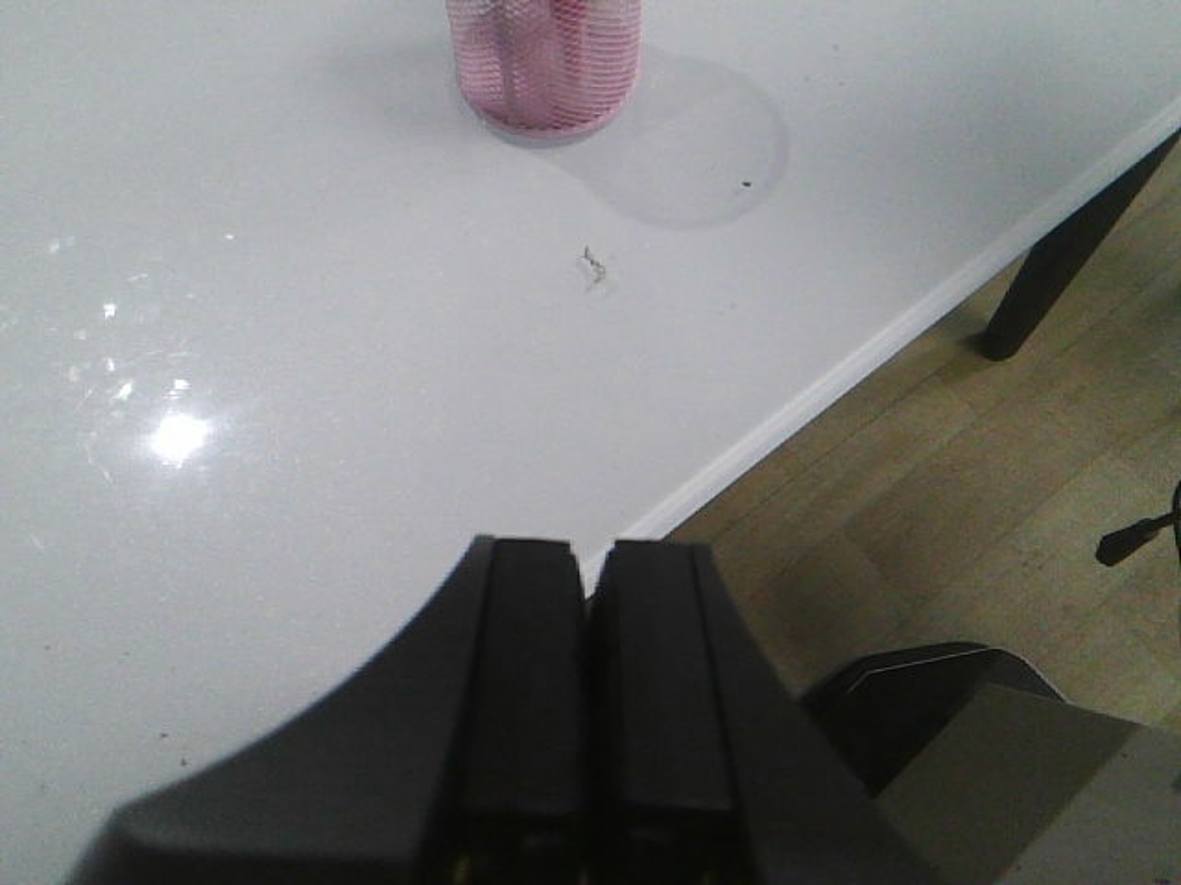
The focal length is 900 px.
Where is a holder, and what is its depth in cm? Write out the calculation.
Position in the image: (545, 63)
Endpoints: (456, 70), (637, 70)
Apparent size = 637 − 456 = 181 px
Real size ≈ 7.6 cm
Distance from the camera = focal length × real size / apparent size = 900 × 7.6 / 181 = 37.8 cm
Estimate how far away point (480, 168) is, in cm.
38.5
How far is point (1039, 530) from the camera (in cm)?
107.8
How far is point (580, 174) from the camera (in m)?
0.38
